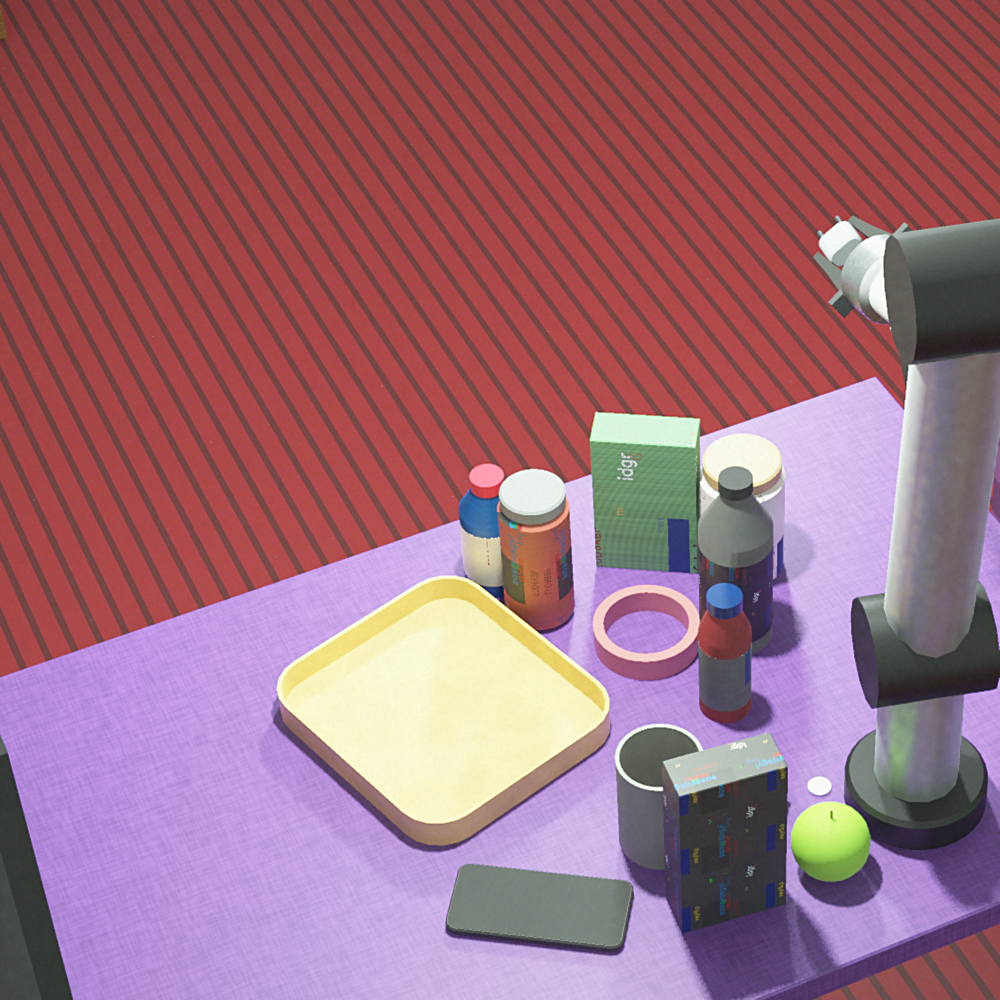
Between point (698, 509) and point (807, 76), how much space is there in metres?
2.113

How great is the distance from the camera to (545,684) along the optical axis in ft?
8.127

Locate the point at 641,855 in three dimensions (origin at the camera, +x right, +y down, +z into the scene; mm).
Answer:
(116, 291, 2317)

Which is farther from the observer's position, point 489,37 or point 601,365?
point 489,37

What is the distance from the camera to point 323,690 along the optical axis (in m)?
2.487

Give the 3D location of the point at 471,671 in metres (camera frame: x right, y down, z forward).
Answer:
(-0.025, 0.151, 2.494)

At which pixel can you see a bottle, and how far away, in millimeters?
(738, 550), 2404 millimeters

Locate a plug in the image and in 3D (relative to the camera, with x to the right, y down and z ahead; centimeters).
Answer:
(839, 242), at (27.9, -21.1, 232.4)

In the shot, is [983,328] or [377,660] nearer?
[983,328]

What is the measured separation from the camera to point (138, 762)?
8.012 ft

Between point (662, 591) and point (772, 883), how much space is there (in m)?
0.351

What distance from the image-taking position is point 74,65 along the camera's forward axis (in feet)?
15.279

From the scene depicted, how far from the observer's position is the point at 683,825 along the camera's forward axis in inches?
85.89

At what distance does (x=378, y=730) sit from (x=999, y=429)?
67.6 cm

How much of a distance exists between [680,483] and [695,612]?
0.115m

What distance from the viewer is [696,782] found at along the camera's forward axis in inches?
85.31

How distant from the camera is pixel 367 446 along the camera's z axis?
3.929 meters

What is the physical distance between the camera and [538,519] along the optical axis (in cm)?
243.3

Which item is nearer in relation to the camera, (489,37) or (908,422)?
(908,422)
